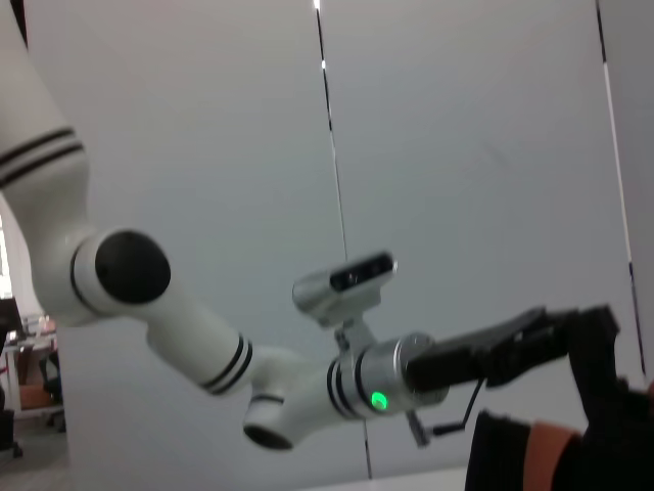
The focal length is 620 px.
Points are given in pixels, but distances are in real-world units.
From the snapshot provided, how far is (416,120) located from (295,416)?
503mm

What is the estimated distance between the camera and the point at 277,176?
874mm

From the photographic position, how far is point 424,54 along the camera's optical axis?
890 mm

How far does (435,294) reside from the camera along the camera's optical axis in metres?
0.89

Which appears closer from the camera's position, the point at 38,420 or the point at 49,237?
the point at 49,237

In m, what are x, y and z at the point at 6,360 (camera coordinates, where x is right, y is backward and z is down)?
(-2.376, -4.537, 0.826)

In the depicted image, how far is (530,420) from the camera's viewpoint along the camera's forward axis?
2.962 feet

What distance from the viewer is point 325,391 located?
52.0 centimetres

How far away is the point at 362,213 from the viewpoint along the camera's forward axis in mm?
884

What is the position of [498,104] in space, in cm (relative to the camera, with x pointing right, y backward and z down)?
(23.7, -89.9, -20.5)

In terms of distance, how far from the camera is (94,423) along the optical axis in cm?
84.7

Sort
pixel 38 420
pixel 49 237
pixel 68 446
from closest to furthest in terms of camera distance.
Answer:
pixel 49 237 → pixel 68 446 → pixel 38 420

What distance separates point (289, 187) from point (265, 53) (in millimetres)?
190

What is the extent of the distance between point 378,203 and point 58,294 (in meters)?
0.52

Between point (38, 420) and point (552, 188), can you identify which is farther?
point (38, 420)

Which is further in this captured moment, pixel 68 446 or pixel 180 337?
pixel 68 446

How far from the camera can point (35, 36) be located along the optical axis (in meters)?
0.85

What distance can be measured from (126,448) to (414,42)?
0.69 meters

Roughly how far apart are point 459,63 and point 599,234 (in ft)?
1.06

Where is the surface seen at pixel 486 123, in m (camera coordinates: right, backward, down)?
(0.221, -0.898, -0.178)

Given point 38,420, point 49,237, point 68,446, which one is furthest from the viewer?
point 38,420

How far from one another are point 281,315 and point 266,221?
135 mm

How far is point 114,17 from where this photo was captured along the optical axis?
0.86 metres
